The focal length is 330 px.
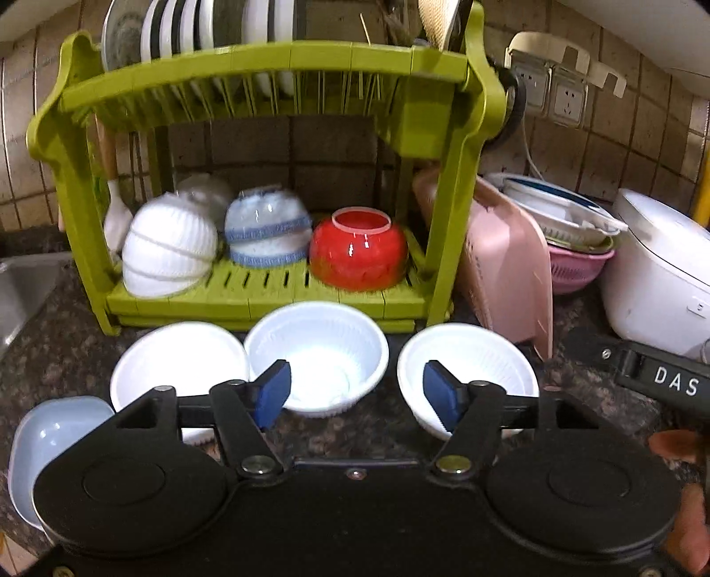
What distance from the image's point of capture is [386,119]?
1.160 ft

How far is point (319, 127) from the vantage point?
1.703 feet

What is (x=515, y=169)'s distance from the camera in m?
0.583

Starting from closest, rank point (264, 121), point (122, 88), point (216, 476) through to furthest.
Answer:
point (216, 476), point (122, 88), point (264, 121)

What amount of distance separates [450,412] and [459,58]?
0.271m

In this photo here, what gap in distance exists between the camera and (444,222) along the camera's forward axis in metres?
0.316

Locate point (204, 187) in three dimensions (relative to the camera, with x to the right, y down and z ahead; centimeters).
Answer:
(-23.9, -15.8, 45.7)

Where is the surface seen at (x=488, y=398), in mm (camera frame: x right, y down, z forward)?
(39, 33, 90)

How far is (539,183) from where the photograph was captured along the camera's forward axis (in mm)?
532

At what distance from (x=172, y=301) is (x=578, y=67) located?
0.676 m

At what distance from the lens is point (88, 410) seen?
220 millimetres

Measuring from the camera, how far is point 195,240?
0.346 metres

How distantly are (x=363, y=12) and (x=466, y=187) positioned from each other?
1.297 ft

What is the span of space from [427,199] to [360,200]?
0.193m

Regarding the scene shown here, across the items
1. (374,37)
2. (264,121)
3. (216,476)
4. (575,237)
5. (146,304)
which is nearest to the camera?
(216,476)

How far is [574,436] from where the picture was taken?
0.060 meters

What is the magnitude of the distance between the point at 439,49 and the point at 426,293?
26.3 cm

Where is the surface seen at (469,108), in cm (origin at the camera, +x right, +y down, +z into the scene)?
(9.5, -15.6, 24.3)

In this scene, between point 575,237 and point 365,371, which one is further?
point 575,237

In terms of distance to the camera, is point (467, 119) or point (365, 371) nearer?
point (467, 119)

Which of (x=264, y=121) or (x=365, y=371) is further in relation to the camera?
(x=264, y=121)

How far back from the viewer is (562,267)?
1.321 feet

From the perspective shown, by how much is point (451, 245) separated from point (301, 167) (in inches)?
13.92
